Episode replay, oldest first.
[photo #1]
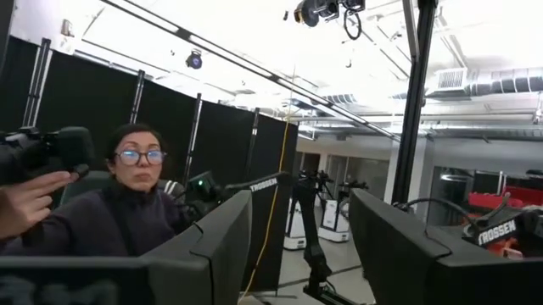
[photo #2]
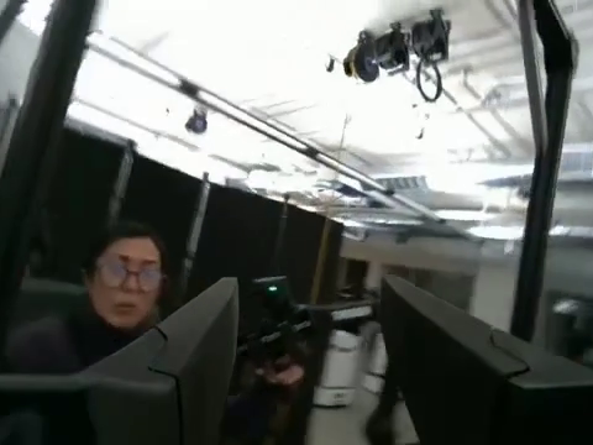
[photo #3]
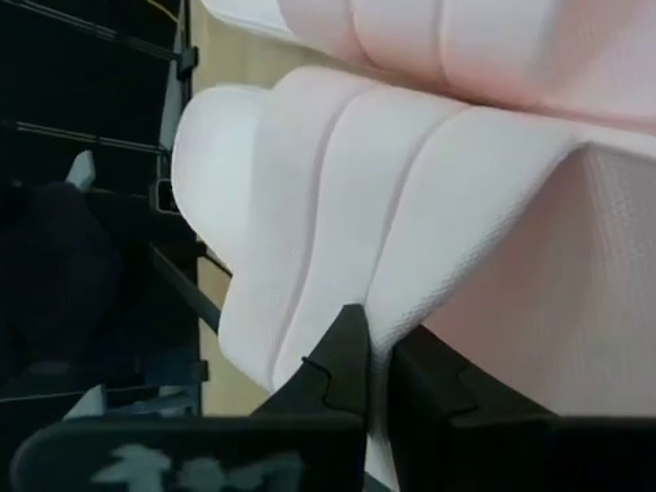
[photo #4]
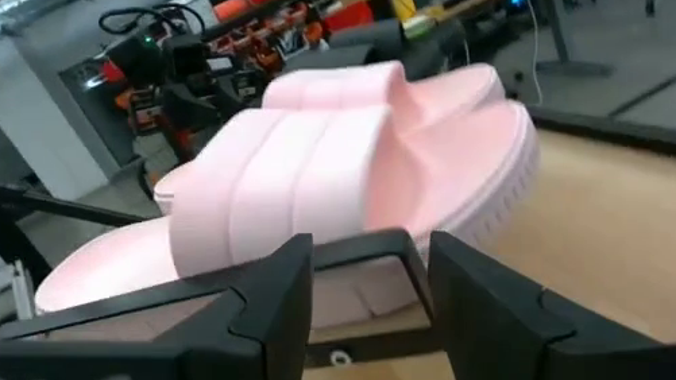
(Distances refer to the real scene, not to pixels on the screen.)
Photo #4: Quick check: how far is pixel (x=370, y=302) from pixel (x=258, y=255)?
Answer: Roughly 0.04 metres
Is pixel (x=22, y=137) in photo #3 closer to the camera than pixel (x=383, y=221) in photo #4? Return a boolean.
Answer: False
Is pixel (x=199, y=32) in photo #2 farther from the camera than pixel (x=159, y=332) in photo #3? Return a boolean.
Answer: True
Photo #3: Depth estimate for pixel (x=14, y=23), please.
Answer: Roughly 1.89 metres
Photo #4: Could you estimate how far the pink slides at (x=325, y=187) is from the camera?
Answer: Roughly 0.14 metres
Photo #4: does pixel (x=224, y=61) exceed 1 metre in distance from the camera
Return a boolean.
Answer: False
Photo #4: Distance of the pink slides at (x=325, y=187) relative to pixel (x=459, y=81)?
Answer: Roughly 0.14 metres
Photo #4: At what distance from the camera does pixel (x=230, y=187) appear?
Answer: Roughly 0.15 metres
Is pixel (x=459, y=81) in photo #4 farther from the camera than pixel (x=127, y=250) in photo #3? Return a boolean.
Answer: False
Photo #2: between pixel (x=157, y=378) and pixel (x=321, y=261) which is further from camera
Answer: Pixel (x=321, y=261)
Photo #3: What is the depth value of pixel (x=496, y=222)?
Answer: Roughly 0.09 metres
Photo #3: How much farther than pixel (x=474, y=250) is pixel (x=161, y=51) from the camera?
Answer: Roughly 2.22 metres
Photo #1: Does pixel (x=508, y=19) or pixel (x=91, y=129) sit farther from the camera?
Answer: Pixel (x=508, y=19)
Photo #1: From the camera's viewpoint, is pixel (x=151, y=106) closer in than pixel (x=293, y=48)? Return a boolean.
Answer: True
